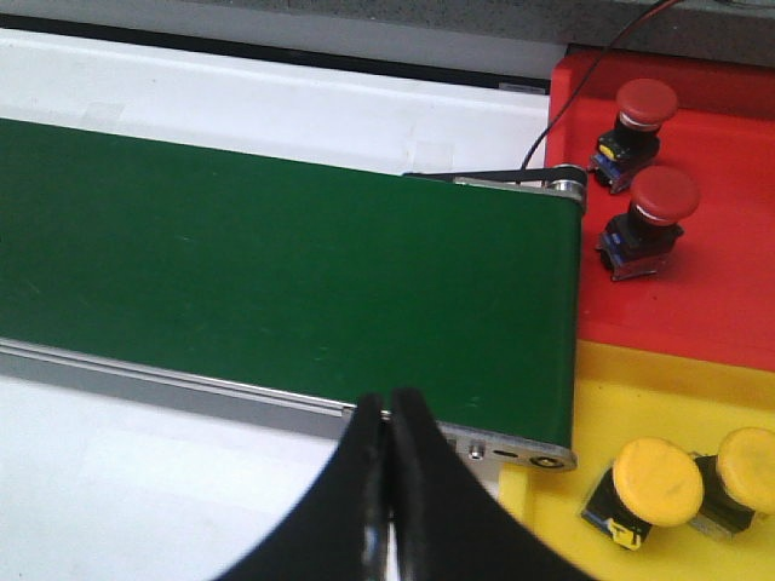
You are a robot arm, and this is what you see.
1. If the image were rotated 180 degrees, which side would the yellow tray at (633,393) be on, right or left?
left
2. To push the yellow button at (658,481) off the nearer of the photo's left and right edges, which side of it do I poke, left or right?
left
3. Should a stitched panorama frame go on the left or right edge to reveal more space on the side of the gripper opposite the yellow button at (658,481)?
left
